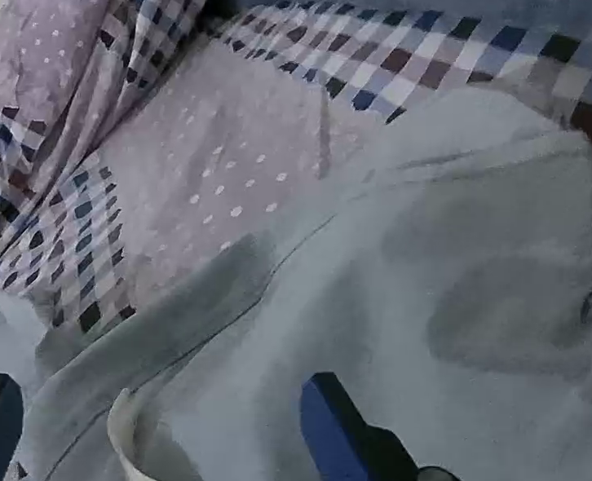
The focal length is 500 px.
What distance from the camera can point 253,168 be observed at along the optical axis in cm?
41.7

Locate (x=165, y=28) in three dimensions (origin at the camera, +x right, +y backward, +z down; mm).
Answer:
(-178, -677, -314)

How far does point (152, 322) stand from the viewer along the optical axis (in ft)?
0.936

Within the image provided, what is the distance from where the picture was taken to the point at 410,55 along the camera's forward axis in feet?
1.275

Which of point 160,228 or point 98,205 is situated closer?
point 160,228

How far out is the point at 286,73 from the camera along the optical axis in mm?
501

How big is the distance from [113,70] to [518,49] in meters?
0.551

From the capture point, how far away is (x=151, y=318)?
11.26 inches

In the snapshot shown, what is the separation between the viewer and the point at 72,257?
52.4 cm

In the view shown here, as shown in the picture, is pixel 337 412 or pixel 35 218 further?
pixel 35 218

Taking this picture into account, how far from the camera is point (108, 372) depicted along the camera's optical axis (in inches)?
10.89

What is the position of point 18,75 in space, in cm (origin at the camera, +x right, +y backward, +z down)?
(-38.5, -61.3, -24.4)

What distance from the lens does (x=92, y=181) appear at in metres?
0.644

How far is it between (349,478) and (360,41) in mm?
433

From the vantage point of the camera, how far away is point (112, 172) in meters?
0.625

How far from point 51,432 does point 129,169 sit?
0.389 metres

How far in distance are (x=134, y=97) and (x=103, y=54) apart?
3.25 inches

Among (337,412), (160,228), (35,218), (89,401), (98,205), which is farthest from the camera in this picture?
(35,218)

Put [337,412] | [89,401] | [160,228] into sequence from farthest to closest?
[160,228]
[89,401]
[337,412]

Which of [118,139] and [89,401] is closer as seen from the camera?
[89,401]

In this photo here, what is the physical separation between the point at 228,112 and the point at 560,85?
13.65 inches

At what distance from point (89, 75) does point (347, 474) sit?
0.693 m

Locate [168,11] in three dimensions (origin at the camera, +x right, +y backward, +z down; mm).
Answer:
(-170, -664, -337)
